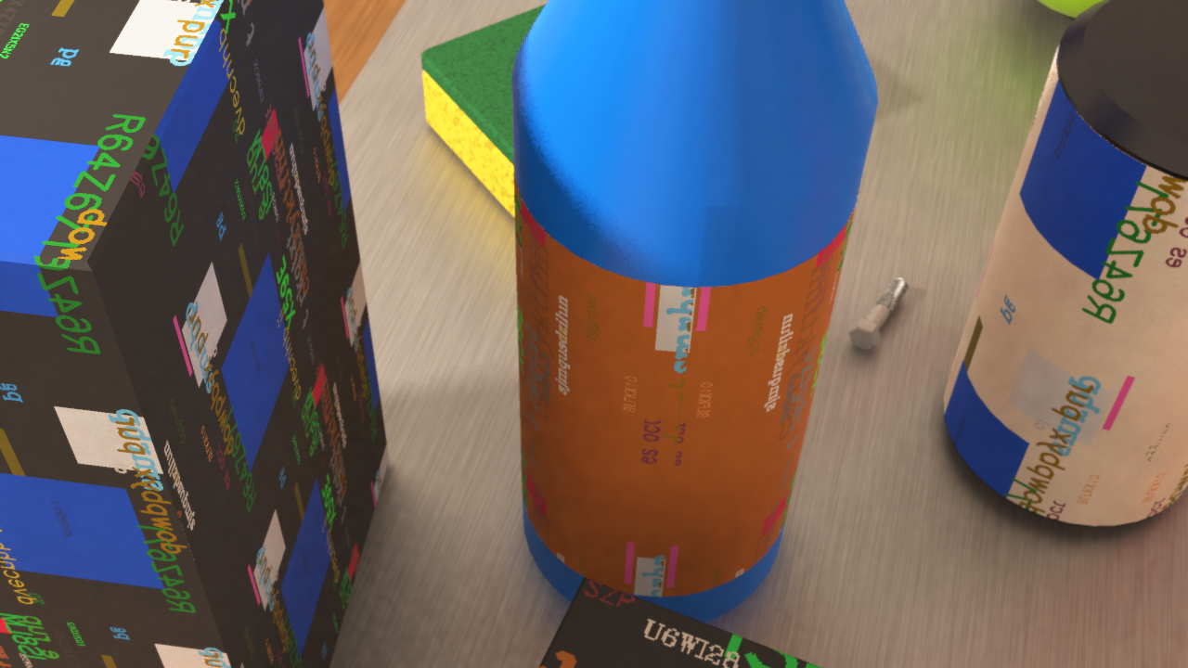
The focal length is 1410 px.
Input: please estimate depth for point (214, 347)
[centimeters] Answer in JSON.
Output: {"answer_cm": 22.2}
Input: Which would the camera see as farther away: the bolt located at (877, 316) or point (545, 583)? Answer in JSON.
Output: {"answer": "bolt located at (877, 316)"}
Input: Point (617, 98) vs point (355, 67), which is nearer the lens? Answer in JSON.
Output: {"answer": "point (617, 98)"}
